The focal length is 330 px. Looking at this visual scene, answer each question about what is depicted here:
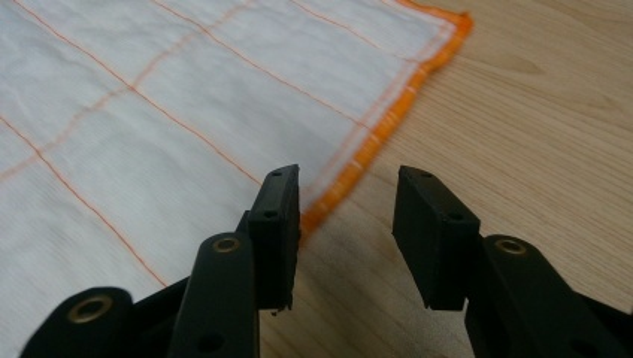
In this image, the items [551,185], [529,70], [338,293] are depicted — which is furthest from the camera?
[529,70]

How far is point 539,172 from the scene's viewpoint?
0.13 metres

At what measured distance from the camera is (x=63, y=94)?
0.462ft

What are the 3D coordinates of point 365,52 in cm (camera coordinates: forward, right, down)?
(15.7, 2.4, -6.1)

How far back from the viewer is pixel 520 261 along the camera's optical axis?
0.06 m

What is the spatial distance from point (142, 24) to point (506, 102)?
7.05 inches

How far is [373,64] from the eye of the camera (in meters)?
0.15

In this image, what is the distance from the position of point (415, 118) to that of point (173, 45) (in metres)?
0.12

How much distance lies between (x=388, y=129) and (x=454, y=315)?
0.244 feet

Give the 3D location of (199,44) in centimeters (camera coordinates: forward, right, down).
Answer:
(15.7, -5.7, -6.5)

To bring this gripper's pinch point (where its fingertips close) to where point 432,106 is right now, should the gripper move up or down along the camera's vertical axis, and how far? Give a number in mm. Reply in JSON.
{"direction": "up", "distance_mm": 38}

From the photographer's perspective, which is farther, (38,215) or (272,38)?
(272,38)

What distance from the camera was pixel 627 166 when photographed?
13.2 cm

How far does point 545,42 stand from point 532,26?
1.3 centimetres

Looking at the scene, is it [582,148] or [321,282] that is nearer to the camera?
[321,282]

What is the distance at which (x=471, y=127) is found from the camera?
0.14 m

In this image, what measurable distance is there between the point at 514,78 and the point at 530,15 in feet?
0.17

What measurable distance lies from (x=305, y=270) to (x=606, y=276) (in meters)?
0.10

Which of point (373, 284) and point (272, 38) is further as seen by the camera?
point (272, 38)

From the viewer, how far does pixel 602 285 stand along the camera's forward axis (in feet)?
0.36

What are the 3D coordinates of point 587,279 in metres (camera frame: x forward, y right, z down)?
(0.111, 0.093, 0.035)

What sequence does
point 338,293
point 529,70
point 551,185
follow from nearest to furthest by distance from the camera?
point 338,293 → point 551,185 → point 529,70

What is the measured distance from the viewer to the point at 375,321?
103mm

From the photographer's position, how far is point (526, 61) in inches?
6.20

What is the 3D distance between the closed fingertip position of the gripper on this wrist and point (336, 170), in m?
0.02

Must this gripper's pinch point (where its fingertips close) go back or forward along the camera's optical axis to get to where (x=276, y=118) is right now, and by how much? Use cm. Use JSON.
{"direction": "forward", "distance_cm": 2.5}

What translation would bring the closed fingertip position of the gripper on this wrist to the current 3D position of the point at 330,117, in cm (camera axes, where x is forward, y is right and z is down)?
(2.7, -0.3, -3.3)
